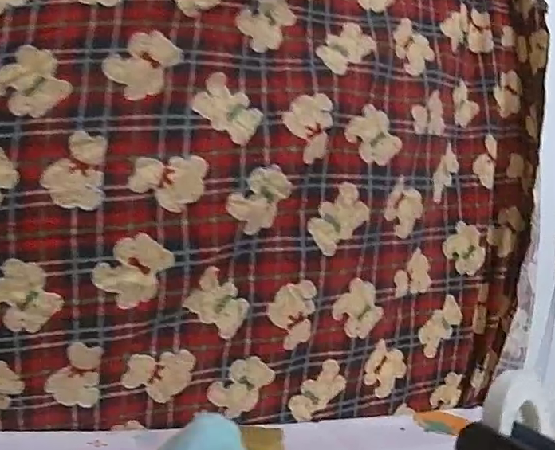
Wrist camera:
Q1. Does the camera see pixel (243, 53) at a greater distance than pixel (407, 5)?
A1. No

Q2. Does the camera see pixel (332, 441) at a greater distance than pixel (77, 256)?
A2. Yes

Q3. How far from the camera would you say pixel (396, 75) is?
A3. 60.0 cm

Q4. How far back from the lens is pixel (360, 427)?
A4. 57.0 cm

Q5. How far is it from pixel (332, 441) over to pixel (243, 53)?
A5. 44.3 cm

